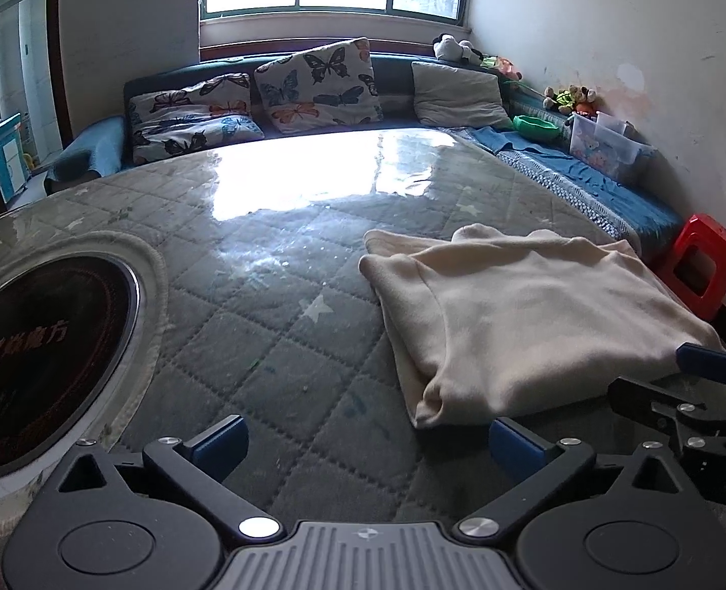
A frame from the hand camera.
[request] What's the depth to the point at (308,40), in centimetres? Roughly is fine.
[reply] Along the camera's viewing axis, the point at (308,40) is 198 cm out.
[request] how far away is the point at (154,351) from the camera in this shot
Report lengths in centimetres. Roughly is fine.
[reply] The depth of the point at (154,351) is 21 cm.
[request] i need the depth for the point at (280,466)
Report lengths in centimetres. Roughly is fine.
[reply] From the viewpoint of this photo, the point at (280,466) is 16 cm away.
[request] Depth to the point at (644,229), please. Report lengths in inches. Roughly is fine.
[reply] Along the camera's viewing axis, the point at (644,229) is 45 in out.
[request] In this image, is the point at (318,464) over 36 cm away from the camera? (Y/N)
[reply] N
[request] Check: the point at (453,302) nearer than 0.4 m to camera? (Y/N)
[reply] Y
